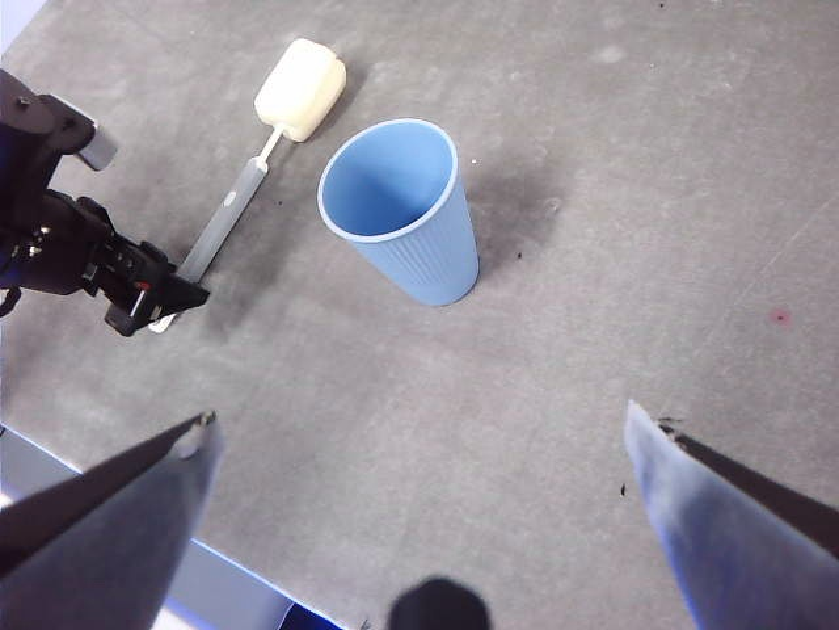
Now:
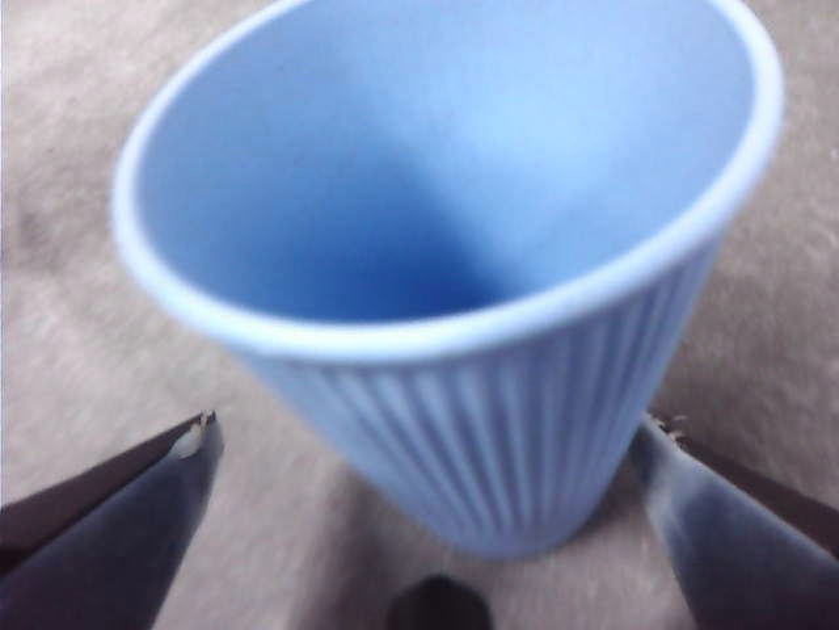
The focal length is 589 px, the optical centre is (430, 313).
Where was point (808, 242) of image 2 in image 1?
[535, 152]
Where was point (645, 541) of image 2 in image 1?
[491, 280]
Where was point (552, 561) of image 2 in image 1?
[463, 297]
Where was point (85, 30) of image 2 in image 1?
[129, 128]
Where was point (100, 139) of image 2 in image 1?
[191, 196]
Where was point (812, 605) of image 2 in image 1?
on the gripper
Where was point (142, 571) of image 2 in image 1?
on the gripper
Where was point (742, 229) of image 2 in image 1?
[510, 154]
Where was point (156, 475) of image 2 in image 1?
on the gripper
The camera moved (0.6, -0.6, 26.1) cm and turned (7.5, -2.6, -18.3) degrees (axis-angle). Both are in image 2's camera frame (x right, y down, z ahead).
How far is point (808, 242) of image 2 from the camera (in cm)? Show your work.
In image 1: (535, 152)
Lens distortion: small
With the camera's turn undone = (535, 152) rotated by (-7.5, 2.6, 18.3) degrees = (593, 274)
Parallax in x = 593 − 808 = -215 px
Pixels from centre = 593 − 430 = 163 px
Depth = (focal length × move right − pixels from centre × move ahead) / parallax = (589 × 0.6 − 163 × 26.1) / (-215) = (353.4 − 4254.3) / (-215) = -3900.9 / (-215) = 18.1 cm
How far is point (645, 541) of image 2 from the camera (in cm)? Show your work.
In image 1: (491, 280)
Lens distortion: small
With the camera's turn undone = (491, 280) rotated by (-7.5, 2.6, 18.3) degrees = (513, 381)
Parallax in y = 381 − 541 = -160 px
Pixels from centre = 381 − 313 = 68 px
Depth = (focal length × move down − pixels from centre × move ahead) / parallax = (589 × (-0.6) − 68 × 26.1) / (-160) = (-353.4 − 1774.8) / (-160) = -2128.2 / (-160) = 13.3 cm
